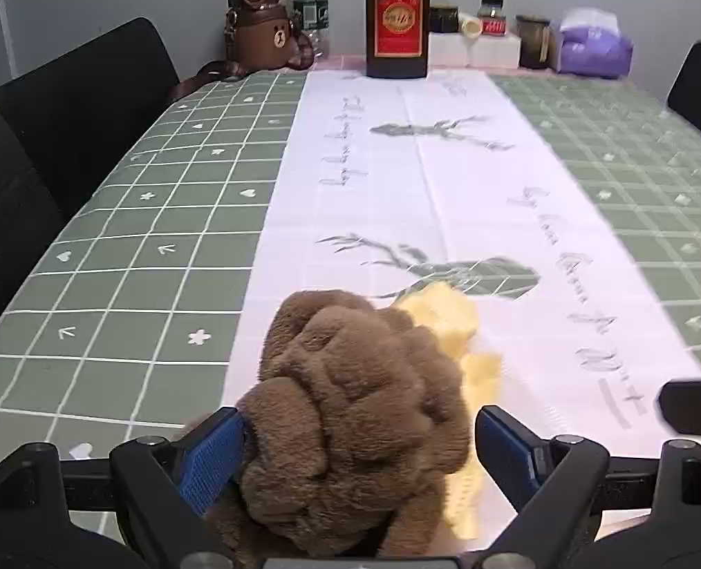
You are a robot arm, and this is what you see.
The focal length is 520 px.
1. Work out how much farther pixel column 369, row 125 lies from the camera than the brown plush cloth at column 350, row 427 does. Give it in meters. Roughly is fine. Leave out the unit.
0.45
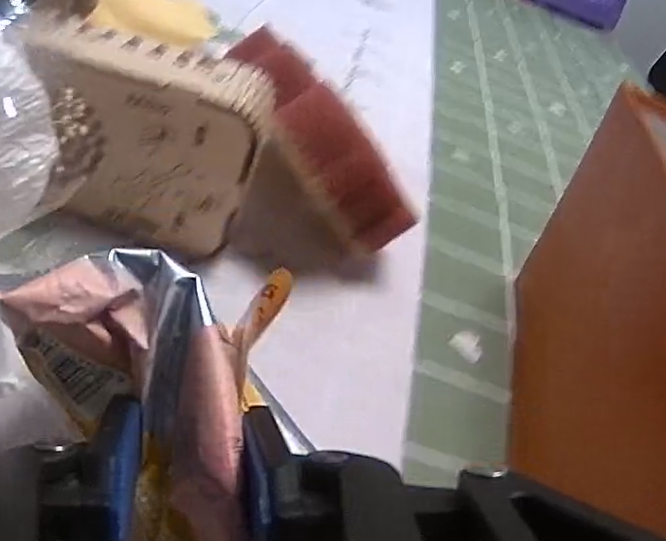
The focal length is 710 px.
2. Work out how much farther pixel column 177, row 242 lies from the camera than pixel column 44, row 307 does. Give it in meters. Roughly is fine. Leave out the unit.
0.16
